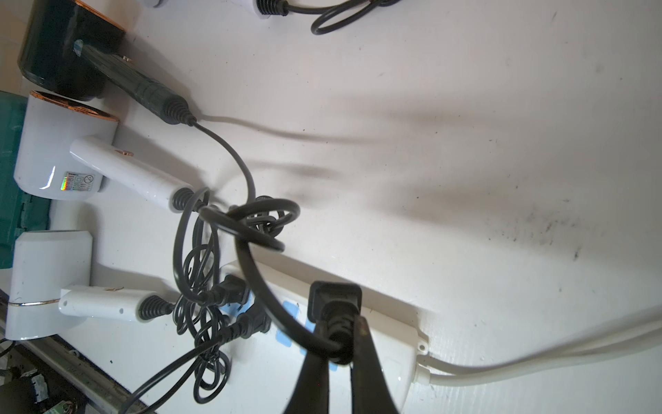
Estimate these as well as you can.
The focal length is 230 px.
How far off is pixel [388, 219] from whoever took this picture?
~194 mm.
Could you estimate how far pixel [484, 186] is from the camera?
~173 mm.
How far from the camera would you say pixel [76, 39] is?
~279 mm.
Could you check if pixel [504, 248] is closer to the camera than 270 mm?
Yes.
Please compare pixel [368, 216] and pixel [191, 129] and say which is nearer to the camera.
Pixel [368, 216].
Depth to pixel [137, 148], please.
~298 mm.
